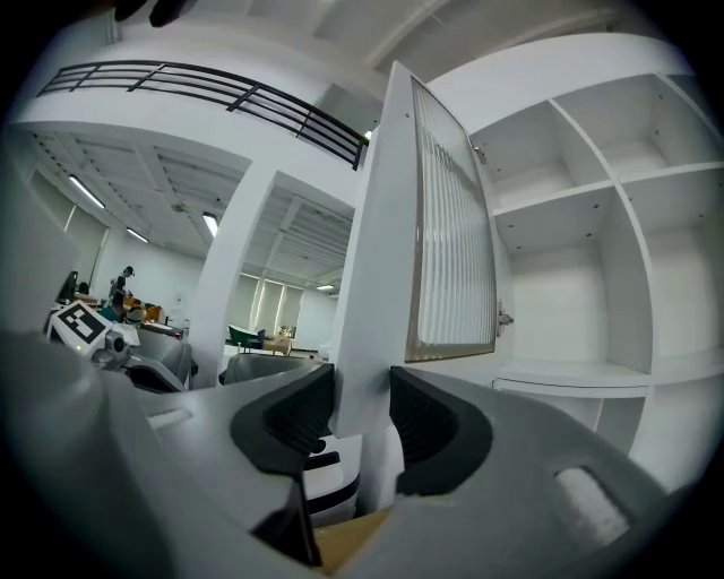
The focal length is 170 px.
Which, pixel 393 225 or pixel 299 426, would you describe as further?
pixel 393 225

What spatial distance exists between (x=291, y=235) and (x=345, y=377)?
2911 mm

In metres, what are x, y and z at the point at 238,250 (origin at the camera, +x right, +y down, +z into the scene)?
(-0.802, -0.241, 0.949)

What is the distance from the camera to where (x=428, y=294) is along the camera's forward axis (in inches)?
5.19

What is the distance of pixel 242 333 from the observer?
5.281 metres

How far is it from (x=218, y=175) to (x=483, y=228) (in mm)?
2397

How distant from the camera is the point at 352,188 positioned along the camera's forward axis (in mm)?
1484

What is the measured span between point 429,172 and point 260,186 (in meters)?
1.341

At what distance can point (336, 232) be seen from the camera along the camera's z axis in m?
2.375

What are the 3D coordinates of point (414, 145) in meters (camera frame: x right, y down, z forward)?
(0.056, -0.154, 0.149)

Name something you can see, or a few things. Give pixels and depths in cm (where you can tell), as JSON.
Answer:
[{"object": "shelves", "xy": [577, 261]}, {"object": "white cabinet door", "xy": [442, 225], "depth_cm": 15.0}]

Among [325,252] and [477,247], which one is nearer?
[477,247]

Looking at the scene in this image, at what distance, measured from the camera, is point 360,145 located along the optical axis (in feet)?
5.830

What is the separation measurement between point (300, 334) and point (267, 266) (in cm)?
299.8

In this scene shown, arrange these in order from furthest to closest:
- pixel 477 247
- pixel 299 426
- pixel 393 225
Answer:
1. pixel 477 247
2. pixel 393 225
3. pixel 299 426

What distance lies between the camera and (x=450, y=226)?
0.511 feet

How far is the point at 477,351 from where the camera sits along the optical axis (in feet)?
0.536

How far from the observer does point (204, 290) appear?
82.2cm
